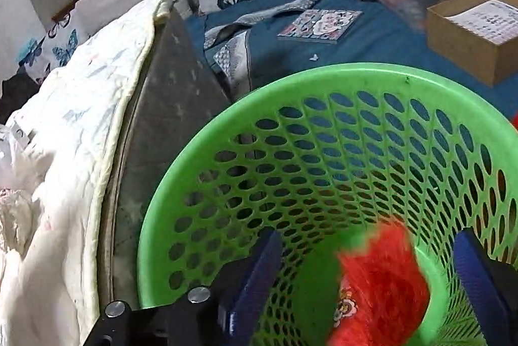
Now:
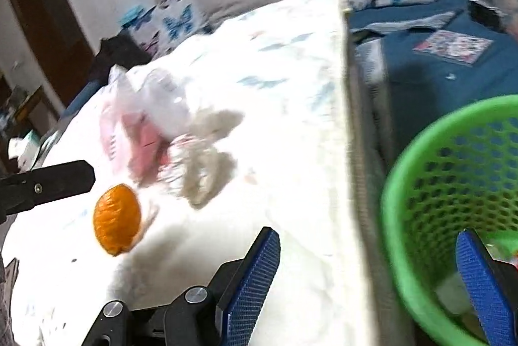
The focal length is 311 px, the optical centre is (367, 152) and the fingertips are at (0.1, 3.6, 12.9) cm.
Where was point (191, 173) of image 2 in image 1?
[7, 227]
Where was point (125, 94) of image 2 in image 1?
out of view
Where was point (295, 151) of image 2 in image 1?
[73, 189]
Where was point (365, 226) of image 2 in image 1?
[106, 268]
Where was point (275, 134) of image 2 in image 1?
[67, 173]
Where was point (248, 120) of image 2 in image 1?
[56, 160]
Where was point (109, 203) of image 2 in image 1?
out of view
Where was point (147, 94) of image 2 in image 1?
out of view
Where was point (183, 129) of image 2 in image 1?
[12, 182]
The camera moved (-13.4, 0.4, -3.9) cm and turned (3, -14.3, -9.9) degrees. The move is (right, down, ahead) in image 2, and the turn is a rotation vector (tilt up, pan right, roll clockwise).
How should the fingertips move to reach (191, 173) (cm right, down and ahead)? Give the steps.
Match in image 1: (7, 227)
Lens distortion: too large to triangulate
Estimated depth ≈ 22.6 cm
Right of the camera ≈ -14.5 cm
Down from the camera ≈ 1.8 cm
From the fingertips = (right, down, depth) - fingertips = (-14.5, 1.8, 22.6) - (0.1, 3.6, 12.9) = (-14.6, -1.8, 9.7) cm
Between the fingers? no
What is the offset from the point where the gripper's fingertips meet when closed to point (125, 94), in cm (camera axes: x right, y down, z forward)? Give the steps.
Match in image 1: out of view, so can't triangulate
Estimated depth ≈ 22.7 cm
Right of the camera ≈ -23.2 cm
Down from the camera ≈ -5.5 cm
From the fingertips = (right, down, depth) - fingertips = (-23.2, -5.5, 22.7) - (0.1, 3.6, 12.9) = (-23.3, -9.1, 9.8) cm
Between the fingers? no
